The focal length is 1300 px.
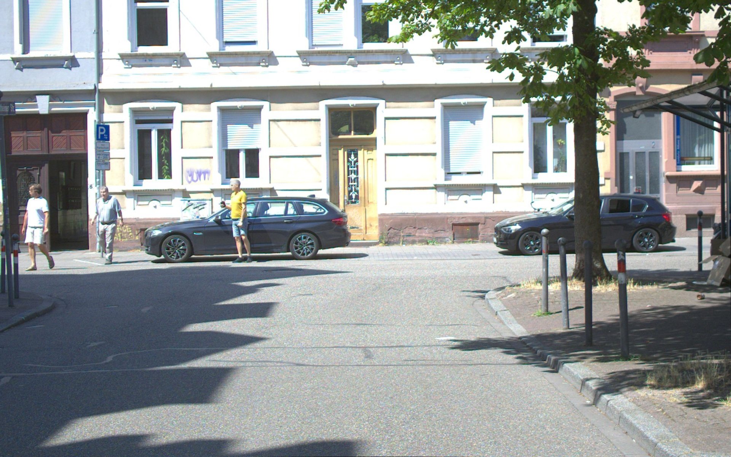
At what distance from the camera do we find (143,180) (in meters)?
35.1

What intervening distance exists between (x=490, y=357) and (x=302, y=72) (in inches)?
920

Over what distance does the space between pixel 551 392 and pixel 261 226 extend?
2041 centimetres

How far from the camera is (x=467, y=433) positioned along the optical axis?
8.67 m

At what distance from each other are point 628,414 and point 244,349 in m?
5.29

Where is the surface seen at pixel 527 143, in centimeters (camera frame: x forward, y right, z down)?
(3511, 441, -216)

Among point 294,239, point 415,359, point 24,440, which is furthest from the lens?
point 294,239

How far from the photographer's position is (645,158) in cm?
3538

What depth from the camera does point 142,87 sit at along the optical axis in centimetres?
3498

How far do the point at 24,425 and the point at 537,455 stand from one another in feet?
11.9

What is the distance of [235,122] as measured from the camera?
116ft

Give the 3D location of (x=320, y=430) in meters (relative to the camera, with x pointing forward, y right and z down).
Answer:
(8.68, -0.28, 1.36)

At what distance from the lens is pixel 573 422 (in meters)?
9.04

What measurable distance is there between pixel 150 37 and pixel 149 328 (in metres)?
21.0

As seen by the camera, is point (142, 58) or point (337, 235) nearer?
point (337, 235)

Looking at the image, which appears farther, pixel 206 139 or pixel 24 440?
pixel 206 139

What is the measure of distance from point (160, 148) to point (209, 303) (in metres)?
23.3

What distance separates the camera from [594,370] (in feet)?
35.4

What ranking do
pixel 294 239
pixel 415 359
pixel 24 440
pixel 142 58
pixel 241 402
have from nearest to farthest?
pixel 24 440 → pixel 241 402 → pixel 415 359 → pixel 294 239 → pixel 142 58

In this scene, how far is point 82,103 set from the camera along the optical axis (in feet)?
115

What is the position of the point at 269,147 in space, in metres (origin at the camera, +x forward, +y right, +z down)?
(35.29, -2.53, -2.05)

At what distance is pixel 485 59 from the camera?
115 feet

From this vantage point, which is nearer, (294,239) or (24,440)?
(24,440)
